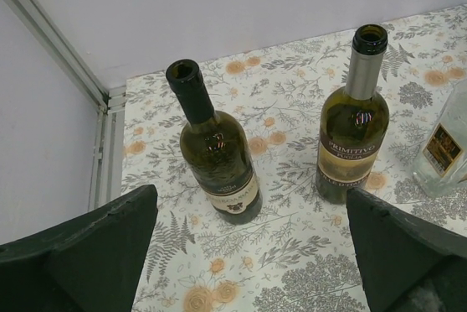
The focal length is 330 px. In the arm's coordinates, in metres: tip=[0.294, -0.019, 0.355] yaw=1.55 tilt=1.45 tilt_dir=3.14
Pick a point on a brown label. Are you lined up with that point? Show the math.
Brown label: pixel (441, 151)
Spot straight below the gripper: (286, 306)
Offset right in the picture ≈ 0.212 m
Offset up in the picture ≈ 0.163 m
Picture right, in the arm's axes = (cos(yaw), sin(yaw)) = (cos(1.55), sin(1.55)) = (0.021, 1.000)
Picture up, in the arm's axes = (-sin(yaw), cos(yaw)) = (-1.000, 0.021)
Move = offset right · picture right + offset up · picture up = 0.212 · (0.021, 1.000) + 0.163 · (-1.000, 0.021) = (-0.159, 0.215) m
New position = tip + move = (0.294, -0.019) + (-0.159, 0.215) = (0.135, 0.196) m
Length of the move = √((-0.159)² + 0.215²) = 0.267 m
Lined up (within 0.02 m)? 0.267 ≥ 0.02, so no
